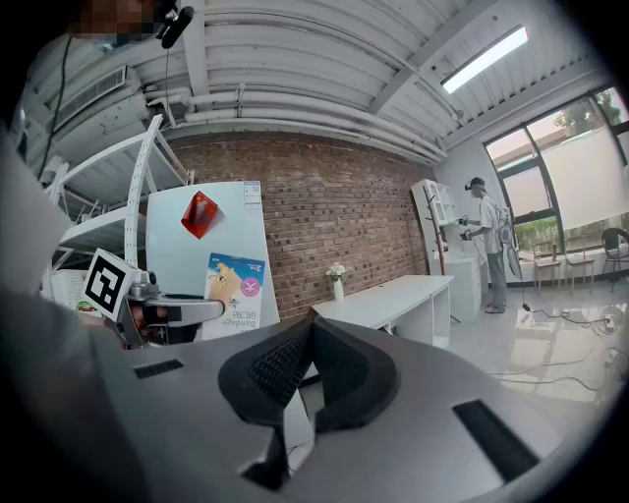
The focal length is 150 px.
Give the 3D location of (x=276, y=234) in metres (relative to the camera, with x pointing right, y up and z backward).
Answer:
(-0.320, 0.123, -1.197)

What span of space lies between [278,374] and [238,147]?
167.4cm

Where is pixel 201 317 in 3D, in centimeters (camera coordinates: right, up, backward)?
(-14.9, -9.0, -15.8)

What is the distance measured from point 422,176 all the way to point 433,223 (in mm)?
1359

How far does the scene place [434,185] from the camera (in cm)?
170.4

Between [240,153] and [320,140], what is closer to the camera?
[240,153]

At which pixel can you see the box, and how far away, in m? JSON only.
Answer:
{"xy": [236, 288], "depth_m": 0.205}

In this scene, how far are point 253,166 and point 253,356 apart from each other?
4.907 ft

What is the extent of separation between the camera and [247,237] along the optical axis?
558 mm

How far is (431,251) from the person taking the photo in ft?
5.657

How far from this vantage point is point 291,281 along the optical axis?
46.78 inches

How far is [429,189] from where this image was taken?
1.586 metres

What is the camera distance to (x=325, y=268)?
51.38 inches

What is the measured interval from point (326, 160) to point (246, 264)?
1611 millimetres

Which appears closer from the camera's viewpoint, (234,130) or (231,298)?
(231,298)

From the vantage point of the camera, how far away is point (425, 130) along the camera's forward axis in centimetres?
174.9

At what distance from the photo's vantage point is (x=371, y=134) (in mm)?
1522

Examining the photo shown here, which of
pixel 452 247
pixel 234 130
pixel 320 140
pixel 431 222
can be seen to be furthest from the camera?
pixel 452 247
